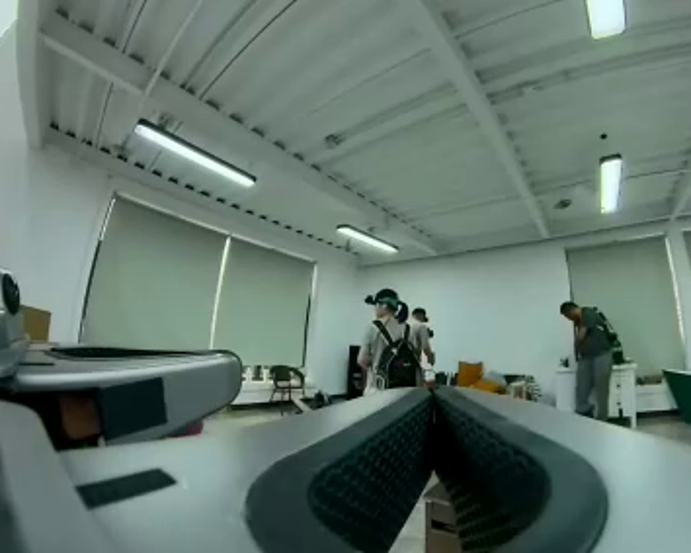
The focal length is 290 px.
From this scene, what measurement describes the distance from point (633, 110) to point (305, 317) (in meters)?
5.447

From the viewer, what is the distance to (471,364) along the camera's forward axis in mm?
4212

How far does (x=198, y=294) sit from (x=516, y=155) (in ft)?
14.650

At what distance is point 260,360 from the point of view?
489.2cm

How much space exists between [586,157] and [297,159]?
9.512 feet

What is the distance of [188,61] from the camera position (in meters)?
1.821

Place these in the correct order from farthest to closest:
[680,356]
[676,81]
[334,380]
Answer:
[334,380] > [680,356] > [676,81]

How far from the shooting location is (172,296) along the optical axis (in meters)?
4.121

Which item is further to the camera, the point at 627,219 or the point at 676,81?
the point at 627,219

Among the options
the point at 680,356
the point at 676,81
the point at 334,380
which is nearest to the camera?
the point at 676,81

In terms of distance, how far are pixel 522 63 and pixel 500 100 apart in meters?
0.358

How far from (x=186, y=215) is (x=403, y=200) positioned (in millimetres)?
3046

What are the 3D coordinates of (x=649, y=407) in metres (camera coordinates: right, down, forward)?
(3.545, 1.809, 2.273)

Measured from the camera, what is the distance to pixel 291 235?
17.371 ft

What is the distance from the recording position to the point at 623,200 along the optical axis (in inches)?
100.61

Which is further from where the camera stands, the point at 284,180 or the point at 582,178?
the point at 284,180

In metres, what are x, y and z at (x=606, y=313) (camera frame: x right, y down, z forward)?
(3.586, 0.641, 3.102)

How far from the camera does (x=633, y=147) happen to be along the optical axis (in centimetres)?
168.5

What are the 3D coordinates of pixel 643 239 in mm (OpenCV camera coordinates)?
(4171, -437, 2792)

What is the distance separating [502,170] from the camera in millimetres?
2571

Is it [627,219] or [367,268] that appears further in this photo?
[367,268]

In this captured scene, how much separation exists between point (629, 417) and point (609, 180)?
276.9 centimetres

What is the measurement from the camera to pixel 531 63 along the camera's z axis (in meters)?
1.333
